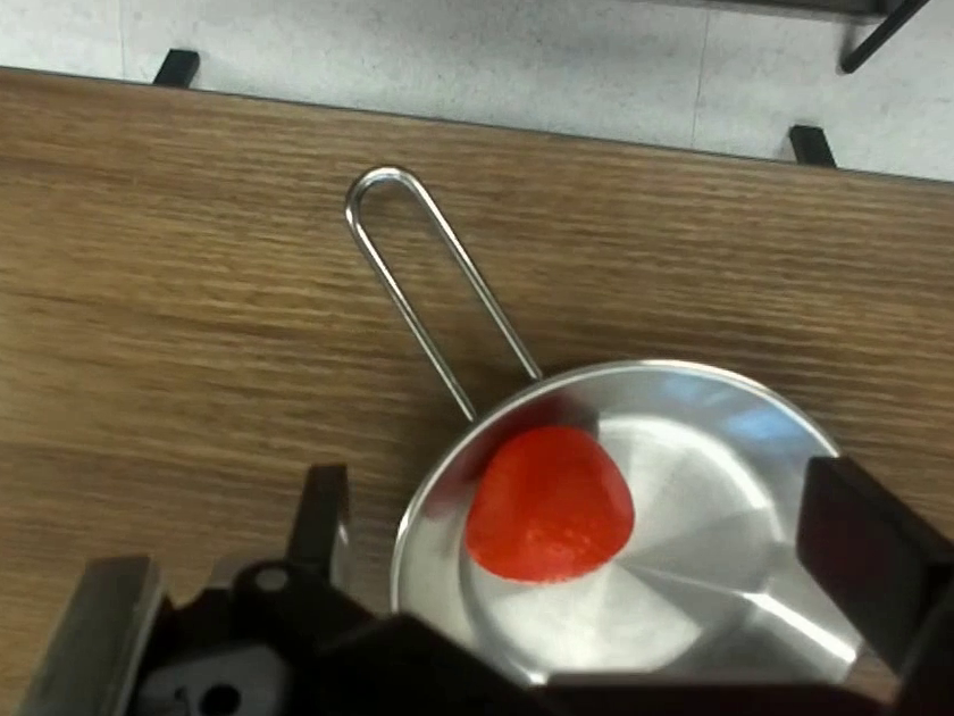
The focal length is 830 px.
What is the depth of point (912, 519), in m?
0.131
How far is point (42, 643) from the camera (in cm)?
26.5
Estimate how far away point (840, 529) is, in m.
0.147
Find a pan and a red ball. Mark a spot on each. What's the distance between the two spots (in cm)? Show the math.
Pan: at (704, 608), depth: about 25.3 cm
Red ball: at (552, 514), depth: about 21.3 cm
Difference in the image plane: about 6.3 cm
Depth difference = 25.3 - 21.3 = 4.0 cm
Straight-line distance = sqrt(difference in the image plane^2 + depth difference^2) = sqrt(6.3^2 + 4.0^2) = 7.5 cm
